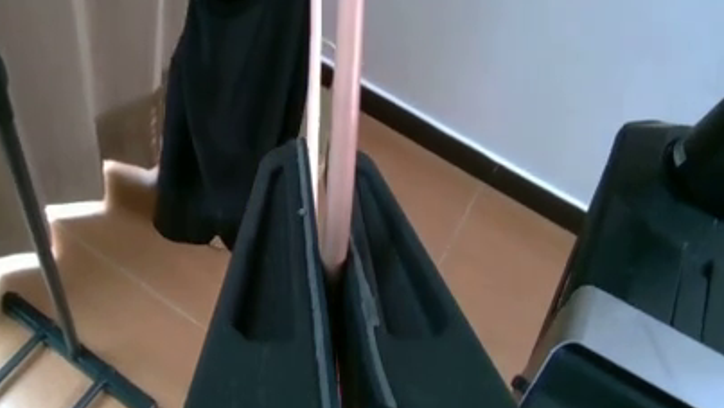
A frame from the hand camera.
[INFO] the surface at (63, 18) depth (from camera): 0.850 m
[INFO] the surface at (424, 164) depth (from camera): 1.747 m
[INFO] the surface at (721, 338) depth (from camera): 0.439 m
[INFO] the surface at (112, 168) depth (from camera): 1.418 m
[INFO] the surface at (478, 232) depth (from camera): 1.652 m
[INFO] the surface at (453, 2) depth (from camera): 1.506 m
